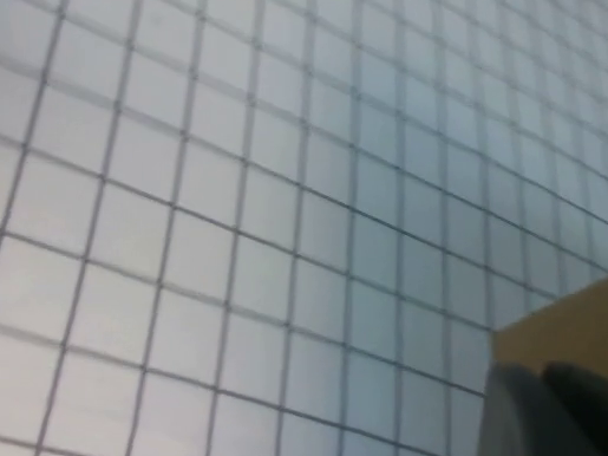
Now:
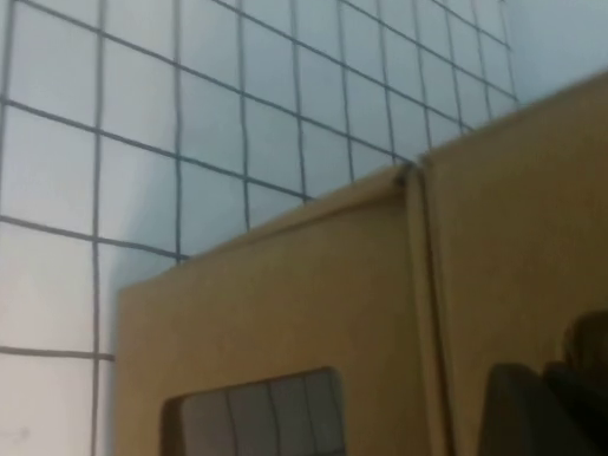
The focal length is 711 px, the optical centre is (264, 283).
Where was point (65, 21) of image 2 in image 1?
[501, 281]
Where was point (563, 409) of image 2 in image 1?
on the gripper
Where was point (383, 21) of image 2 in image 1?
out of view
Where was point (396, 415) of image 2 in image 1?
out of view
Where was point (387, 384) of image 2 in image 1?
out of view
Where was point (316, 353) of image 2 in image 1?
out of view
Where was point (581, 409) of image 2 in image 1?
on the gripper
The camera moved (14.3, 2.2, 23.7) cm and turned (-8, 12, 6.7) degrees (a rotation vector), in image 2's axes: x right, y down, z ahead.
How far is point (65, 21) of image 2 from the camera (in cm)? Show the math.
Match in image 1: (501, 281)
Lens distortion: small
Corrected for the turn = (501, 281) rotated by (8, -12, -6.7) degrees = (339, 165)
Shift in x = 339 − 65 = 274 px
Pixels from centre = 339 − 264 = 75 px
Depth = (focal length × move right − pixels from centre × move ahead) ÷ shift = (711 × 14.3 − 75 × 23.7) ÷ 274 = (10167.3 − 1777.5) ÷ 274 = 8389.8 ÷ 274 = 30.6 cm
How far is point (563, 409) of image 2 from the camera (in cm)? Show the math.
Match in image 1: it moves with the camera, so can't triangulate
Estimated depth ≈ 9.8 cm
